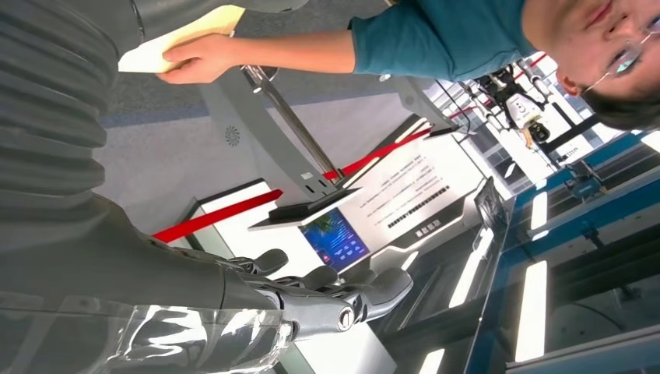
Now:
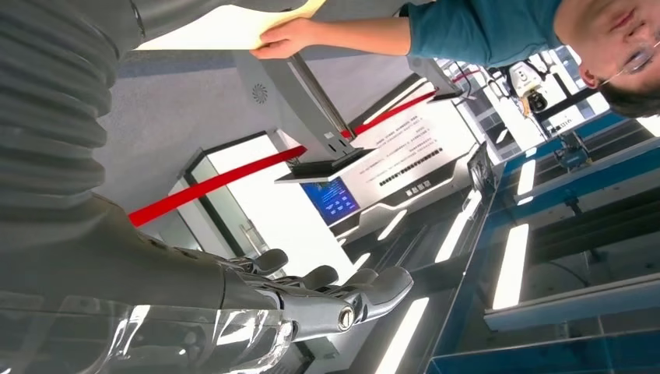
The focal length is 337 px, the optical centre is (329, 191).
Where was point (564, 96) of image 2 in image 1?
[568, 126]
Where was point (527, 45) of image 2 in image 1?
[495, 53]
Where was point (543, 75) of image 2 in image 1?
[542, 105]
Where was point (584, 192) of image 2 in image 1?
[603, 222]
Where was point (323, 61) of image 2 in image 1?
[313, 106]
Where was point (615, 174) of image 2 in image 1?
[634, 202]
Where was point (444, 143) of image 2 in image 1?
[450, 181]
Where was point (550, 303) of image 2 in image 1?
[582, 353]
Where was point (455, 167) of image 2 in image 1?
[464, 204]
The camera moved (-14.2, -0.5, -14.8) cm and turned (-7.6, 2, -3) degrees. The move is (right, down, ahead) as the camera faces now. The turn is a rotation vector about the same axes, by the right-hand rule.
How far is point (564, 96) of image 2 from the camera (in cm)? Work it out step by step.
In image 1: (568, 126)
Lens distortion: small
With the camera's turn undone = (568, 126) rotated by (7.6, -2, 3) degrees = (562, 93)
Parallax in y = 93 - 96 = -3 px, too small to triangulate
Estimated depth ≈ 615.1 cm
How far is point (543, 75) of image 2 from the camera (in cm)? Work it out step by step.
In image 1: (542, 105)
Lens distortion: small
With the camera's turn undone = (542, 105) rotated by (7.6, -2, 3) degrees = (540, 69)
Parallax in y = 69 - 75 = -6 px, too small to triangulate
Estimated depth ≈ 377.7 cm
